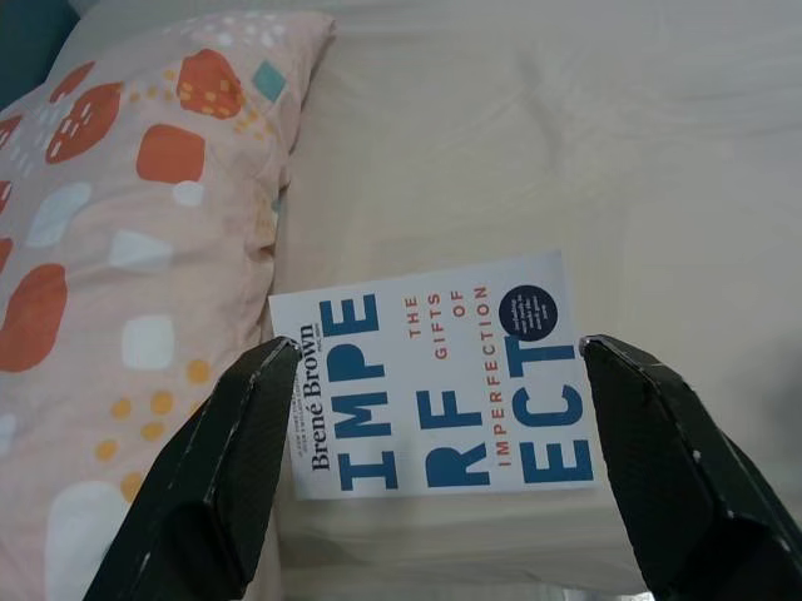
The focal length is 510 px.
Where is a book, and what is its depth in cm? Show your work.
Location: (432, 382)
Edge pixels: (417, 274), (452, 494)
Size in pixels = √((452 − 417)² + (494 − 274)²) = 223 px
Physical size ≈ 14.6 cm
Depth = focal length × physical size ÷ size in pixels = 510 × 14.6 ÷ 223 = 33.4 cm
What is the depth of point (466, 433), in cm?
32.9
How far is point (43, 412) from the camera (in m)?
0.309
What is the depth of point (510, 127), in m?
0.476
